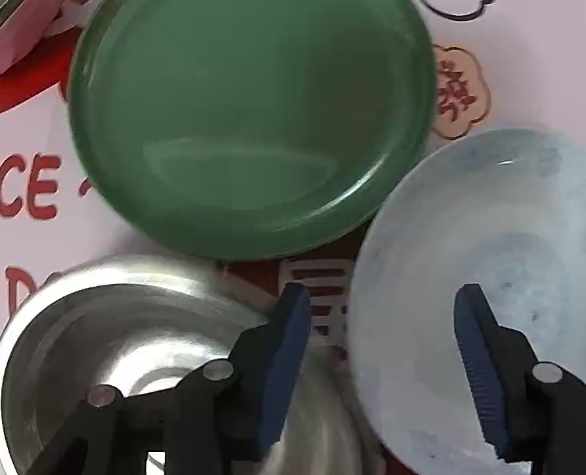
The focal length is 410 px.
Find the distance between the spot at (199, 285) and the camera. A rough figure will do. roughly 5 inches
how far away is the spot at (270, 350) from the spot at (399, 87)
A rough figure will do. roughly 6 inches
How far away from the viewer does the spot at (99, 94) sit? A rough figure will do. roughly 7 inches
